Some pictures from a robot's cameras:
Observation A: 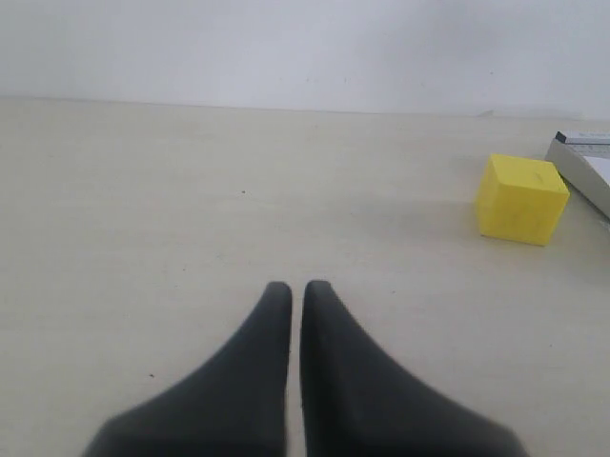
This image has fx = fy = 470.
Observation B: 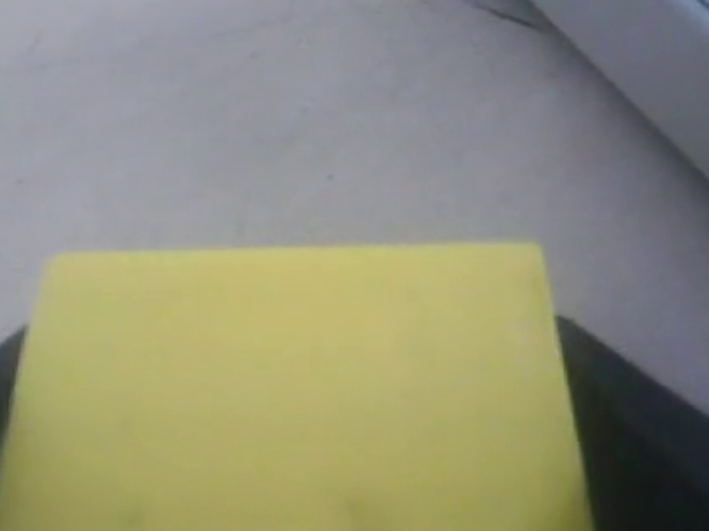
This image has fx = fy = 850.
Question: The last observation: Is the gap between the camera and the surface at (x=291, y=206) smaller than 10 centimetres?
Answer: No.

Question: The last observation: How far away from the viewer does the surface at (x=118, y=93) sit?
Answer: Looks like 21.2 centimetres.

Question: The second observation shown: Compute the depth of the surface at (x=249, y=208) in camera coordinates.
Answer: Somewhere near 19.2 centimetres.

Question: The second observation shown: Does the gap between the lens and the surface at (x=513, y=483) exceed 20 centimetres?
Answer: No.

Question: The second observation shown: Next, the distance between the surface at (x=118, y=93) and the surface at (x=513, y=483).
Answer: About 15.2 centimetres.

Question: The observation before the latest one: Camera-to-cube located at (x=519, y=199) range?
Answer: Looks like 44.0 centimetres.

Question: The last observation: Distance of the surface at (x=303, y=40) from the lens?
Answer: Roughly 21.5 centimetres from the viewpoint.

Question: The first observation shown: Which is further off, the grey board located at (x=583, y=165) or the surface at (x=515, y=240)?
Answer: The grey board located at (x=583, y=165) is deeper.

